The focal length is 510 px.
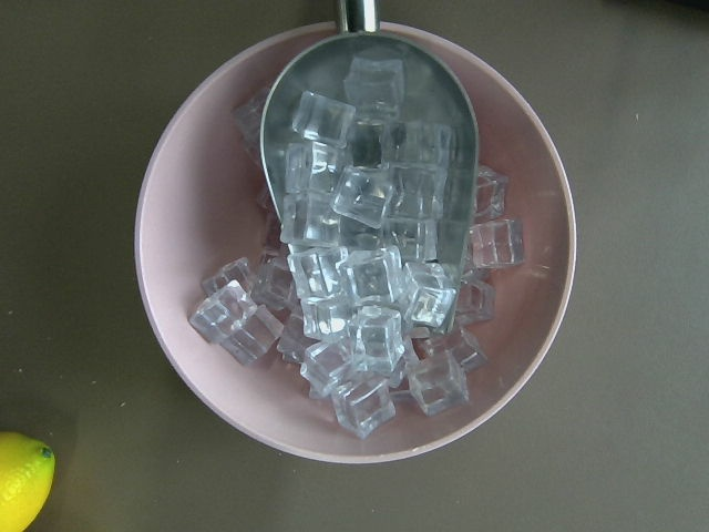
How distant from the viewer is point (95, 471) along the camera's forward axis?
0.344 m

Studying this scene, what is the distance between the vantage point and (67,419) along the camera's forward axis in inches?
13.57

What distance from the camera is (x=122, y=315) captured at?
341mm

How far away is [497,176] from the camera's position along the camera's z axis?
0.904 ft

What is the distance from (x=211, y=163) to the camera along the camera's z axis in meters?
0.271

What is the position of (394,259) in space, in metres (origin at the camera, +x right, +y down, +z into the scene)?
(0.018, -0.002, 0.236)

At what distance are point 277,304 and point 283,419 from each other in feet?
0.201

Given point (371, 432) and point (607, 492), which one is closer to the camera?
point (371, 432)

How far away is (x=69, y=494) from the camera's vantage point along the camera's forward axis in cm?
34.6

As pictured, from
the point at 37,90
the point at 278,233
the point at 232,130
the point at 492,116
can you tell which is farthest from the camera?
the point at 37,90

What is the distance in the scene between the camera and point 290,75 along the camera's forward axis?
0.735 ft

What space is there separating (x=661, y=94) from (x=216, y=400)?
0.317m

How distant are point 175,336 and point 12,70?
237mm

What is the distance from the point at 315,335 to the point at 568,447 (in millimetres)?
193

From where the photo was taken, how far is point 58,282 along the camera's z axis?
343 mm

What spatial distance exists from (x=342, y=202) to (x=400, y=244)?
34mm

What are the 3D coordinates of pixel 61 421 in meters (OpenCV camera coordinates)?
(-0.199, 0.106, 0.345)

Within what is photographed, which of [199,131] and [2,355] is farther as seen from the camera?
[2,355]

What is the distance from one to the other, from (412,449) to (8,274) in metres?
0.293

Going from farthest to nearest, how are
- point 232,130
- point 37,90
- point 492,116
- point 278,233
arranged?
1. point 37,90
2. point 278,233
3. point 232,130
4. point 492,116

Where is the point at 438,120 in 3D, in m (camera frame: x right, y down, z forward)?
(0.038, -0.066, 0.235)

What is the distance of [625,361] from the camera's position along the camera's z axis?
1.063ft

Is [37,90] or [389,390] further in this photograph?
[37,90]
